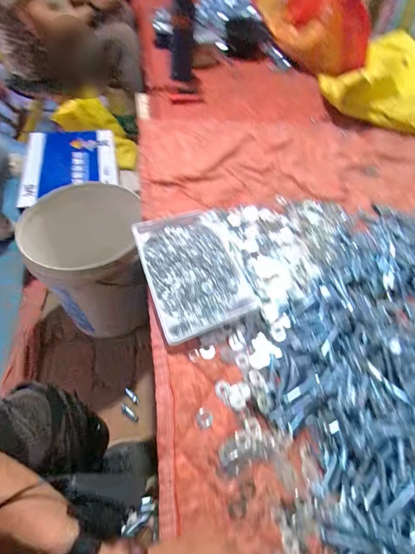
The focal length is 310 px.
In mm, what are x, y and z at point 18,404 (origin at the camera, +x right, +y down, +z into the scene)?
(-222, 148, 380)

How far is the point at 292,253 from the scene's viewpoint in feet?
1.816

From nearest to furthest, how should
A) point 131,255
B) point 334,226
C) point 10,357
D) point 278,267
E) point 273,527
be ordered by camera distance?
point 273,527 → point 278,267 → point 334,226 → point 131,255 → point 10,357

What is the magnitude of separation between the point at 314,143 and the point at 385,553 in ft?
2.437

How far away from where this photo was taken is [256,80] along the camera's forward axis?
3.222 ft

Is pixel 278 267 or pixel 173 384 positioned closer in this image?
pixel 173 384

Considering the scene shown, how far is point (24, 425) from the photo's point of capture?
14.62 inches

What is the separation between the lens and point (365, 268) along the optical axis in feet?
1.781

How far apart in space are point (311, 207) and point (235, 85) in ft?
1.918

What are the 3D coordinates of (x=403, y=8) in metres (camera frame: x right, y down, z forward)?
(0.670, -0.918, 1.003)

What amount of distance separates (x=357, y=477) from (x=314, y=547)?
0.088 metres

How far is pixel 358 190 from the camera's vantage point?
0.697m

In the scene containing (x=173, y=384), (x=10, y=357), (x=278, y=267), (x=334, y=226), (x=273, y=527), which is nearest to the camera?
(x=273, y=527)

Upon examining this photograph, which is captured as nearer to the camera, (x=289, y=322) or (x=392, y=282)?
(x=289, y=322)

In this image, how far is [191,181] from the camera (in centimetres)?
67.3

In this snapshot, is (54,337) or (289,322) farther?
(54,337)

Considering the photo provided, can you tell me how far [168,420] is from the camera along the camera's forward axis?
428mm

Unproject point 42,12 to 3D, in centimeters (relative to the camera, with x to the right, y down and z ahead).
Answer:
(-43.2, -69.3, 77.3)

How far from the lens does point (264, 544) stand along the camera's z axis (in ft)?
1.197

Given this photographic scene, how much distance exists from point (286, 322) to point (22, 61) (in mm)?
1171

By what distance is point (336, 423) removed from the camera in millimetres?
410

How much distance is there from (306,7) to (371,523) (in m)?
1.229

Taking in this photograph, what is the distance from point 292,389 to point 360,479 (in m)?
0.119
